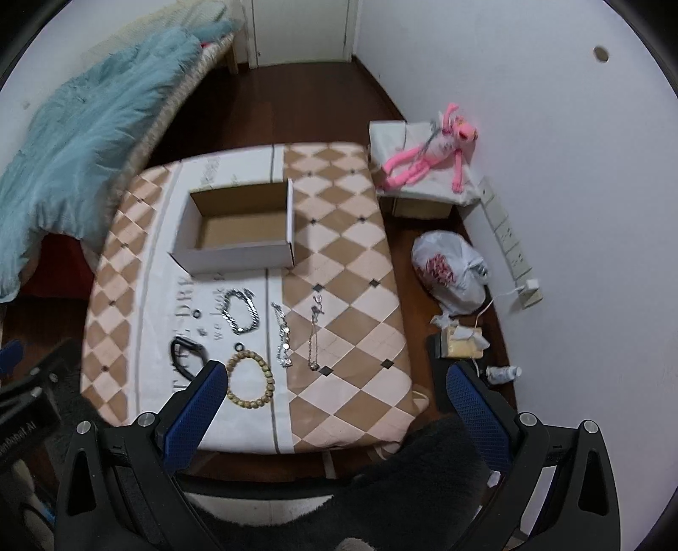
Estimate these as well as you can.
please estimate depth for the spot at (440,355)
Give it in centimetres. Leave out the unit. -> 76.4
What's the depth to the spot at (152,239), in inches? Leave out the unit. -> 15.8
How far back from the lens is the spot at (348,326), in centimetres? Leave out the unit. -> 37.2
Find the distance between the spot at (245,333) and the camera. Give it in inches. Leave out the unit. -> 14.0
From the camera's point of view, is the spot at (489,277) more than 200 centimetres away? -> no
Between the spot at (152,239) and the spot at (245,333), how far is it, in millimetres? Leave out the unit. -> 274
